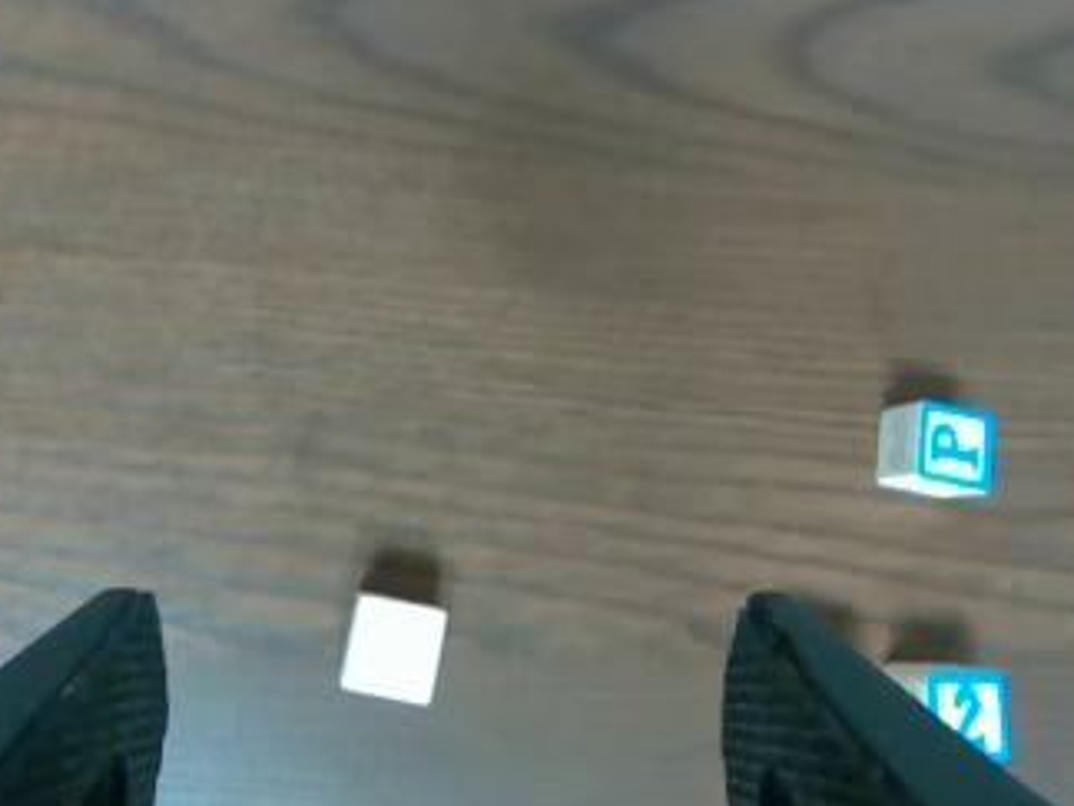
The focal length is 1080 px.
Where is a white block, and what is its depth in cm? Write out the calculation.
Position in the image: (396, 641)
Edge pixels: (384, 698), (403, 600)
Size in the image = √((403 − 384)² + (698 − 600)²) = 100 px
Actual size ≈ 3.2 cm
Distance = focal length × actual size / size in the image = 1080 × 3.2 / 100 = 34.6 cm
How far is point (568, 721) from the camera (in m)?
0.388
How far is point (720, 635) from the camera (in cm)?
40.1
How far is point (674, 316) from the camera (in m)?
0.430
